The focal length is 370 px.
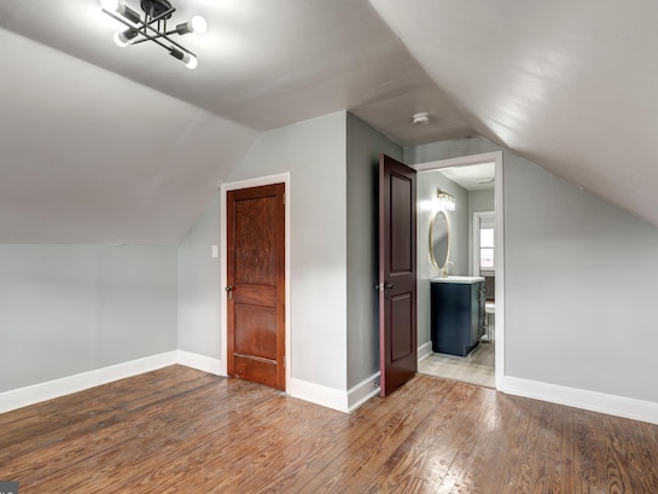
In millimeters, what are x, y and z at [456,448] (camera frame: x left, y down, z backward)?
(-810, 1279, -2337)

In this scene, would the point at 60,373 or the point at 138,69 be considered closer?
the point at 138,69

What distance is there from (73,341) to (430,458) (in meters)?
3.14

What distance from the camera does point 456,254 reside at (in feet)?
18.6

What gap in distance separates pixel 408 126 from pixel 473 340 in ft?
9.02

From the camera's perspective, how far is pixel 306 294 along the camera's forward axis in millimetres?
3162

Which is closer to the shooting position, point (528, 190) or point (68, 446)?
point (68, 446)

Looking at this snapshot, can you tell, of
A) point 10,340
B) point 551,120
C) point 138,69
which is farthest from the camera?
point 10,340

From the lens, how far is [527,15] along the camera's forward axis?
93cm

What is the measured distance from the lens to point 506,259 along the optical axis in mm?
3290

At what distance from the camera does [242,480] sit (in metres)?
2.01

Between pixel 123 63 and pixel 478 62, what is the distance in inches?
78.6

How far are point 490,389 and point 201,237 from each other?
323 cm

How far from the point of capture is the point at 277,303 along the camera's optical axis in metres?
3.35

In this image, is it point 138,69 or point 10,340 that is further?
point 10,340

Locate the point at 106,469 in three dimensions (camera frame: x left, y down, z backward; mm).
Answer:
(1290, 1290, -2094)

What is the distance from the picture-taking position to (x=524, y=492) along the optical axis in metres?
1.92

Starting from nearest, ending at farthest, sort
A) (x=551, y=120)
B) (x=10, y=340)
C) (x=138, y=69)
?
(x=551, y=120) → (x=138, y=69) → (x=10, y=340)

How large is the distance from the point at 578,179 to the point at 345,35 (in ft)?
6.13

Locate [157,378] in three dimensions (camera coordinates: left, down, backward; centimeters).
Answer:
(171, 132, -362)

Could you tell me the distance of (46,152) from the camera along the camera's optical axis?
2.48m

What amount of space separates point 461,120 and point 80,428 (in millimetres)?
3739

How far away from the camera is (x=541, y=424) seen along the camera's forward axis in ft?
8.73
